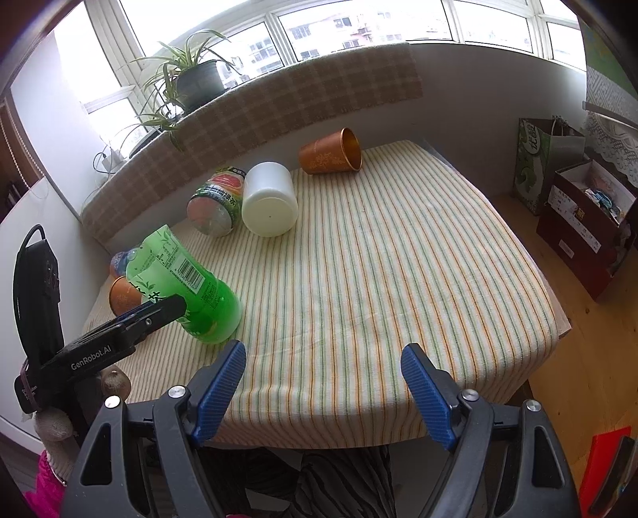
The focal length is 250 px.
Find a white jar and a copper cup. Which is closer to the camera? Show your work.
White jar: at (269, 207), depth: about 27.7 cm
Copper cup: at (335, 152), depth: about 32.3 cm
Depths: 27.7 < 32.3
Answer: white jar
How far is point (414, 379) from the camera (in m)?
0.091
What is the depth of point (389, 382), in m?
0.164
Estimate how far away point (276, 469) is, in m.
0.374
